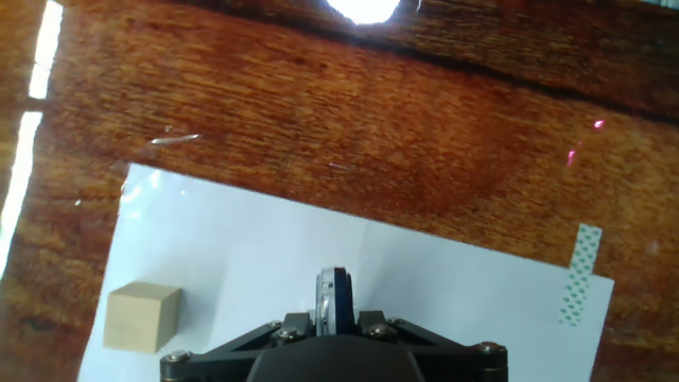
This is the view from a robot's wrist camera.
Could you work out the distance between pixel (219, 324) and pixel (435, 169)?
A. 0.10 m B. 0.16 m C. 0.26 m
B
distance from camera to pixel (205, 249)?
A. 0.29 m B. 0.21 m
A
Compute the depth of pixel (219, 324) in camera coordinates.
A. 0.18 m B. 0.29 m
B
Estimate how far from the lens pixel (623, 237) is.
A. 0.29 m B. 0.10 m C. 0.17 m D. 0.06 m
A
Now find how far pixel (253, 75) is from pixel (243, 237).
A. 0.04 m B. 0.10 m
B
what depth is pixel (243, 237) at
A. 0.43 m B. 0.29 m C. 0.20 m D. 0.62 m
B
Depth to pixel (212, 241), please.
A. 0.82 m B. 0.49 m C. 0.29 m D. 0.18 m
C
